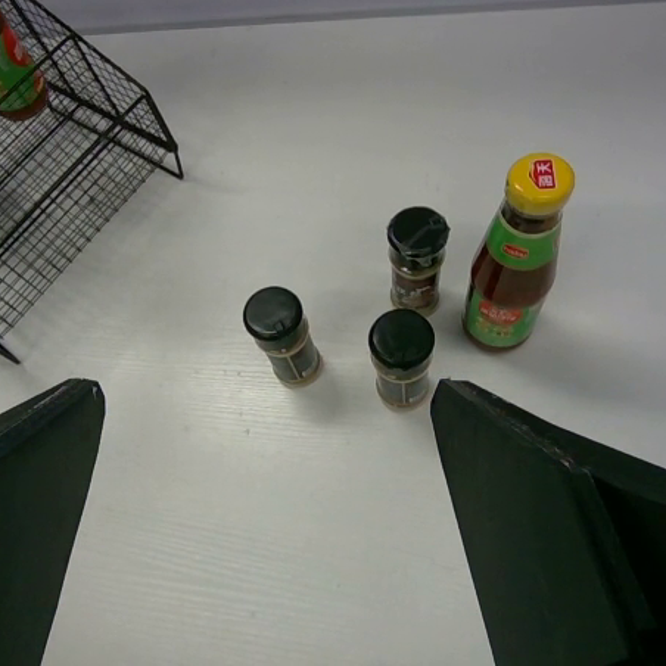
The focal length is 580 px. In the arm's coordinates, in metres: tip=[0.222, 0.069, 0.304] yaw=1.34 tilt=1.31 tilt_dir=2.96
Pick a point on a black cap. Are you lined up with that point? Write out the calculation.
Black cap: pixel (402, 338)
Spot straight below the gripper: (359, 520)
Gap right in the picture ≈ 0.041 m
Gap up in the picture ≈ 0.097 m
Picture right, in the arm's axes = (cos(yaw), sin(yaw)) = (cos(1.34), sin(1.34)) = (0.229, 0.973)
Picture up, in the arm's axes = (-sin(yaw), cos(yaw)) = (-0.973, 0.229)
Move = gap right * picture right + gap up * picture up = 0.041 * (0.229, 0.973) + 0.097 * (-0.973, 0.229) = (-0.085, 0.062) m
Target = tip + move = (0.222, 0.069) + (-0.085, 0.062) = (0.137, 0.131) m
Length of the move = sqrt((-0.085)^2 + 0.062^2) = 0.105 m
Lined up (within 0.02 m)? 0.105 >= 0.02, so no
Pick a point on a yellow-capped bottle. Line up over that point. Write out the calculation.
Yellow-capped bottle: pixel (516, 257)
Spot straight below the gripper: (359, 520)
Gap right in the picture ≈ 0.110 m
Gap up in the picture ≈ 0.129 m
Picture right, in the arm's axes = (cos(yaw), sin(yaw)) = (cos(1.34), sin(1.34)) = (0.229, 0.973)
Picture up, in the arm's axes = (-sin(yaw), cos(yaw)) = (-0.973, 0.229)
Move = gap right * picture right + gap up * picture up = 0.110 * (0.229, 0.973) + 0.129 * (-0.973, 0.229) = (-0.100, 0.137) m
Target = tip + move = (0.222, 0.069) + (-0.100, 0.137) = (0.122, 0.206) m
Length of the move = sqrt((-0.100)^2 + 0.137^2) = 0.170 m
Lined up to begin with (within 0.02 m)? 0.170 >= 0.02, so no
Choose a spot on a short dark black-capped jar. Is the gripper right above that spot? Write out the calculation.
Short dark black-capped jar: pixel (274, 320)
Spot straight below the gripper: (359, 520)
Gap right in the picture ≈ -0.040 m
Gap up in the picture ≈ 0.116 m
Picture right, in the arm's axes = (cos(yaw), sin(yaw)) = (cos(1.34), sin(1.34)) = (0.229, 0.973)
Picture up, in the arm's axes = (-sin(yaw), cos(yaw)) = (-0.973, 0.229)
Move = gap right * picture right + gap up * picture up = -0.040 * (0.229, 0.973) + 0.116 * (-0.973, 0.229) = (-0.122, -0.012) m
Target = tip + move = (0.222, 0.069) + (-0.122, -0.012) = (0.100, 0.057) m
Length of the move = sqrt((-0.122)^2 + (-0.012)^2) = 0.123 m
Lined up (within 0.02 m)? 0.123 >= 0.02, so no
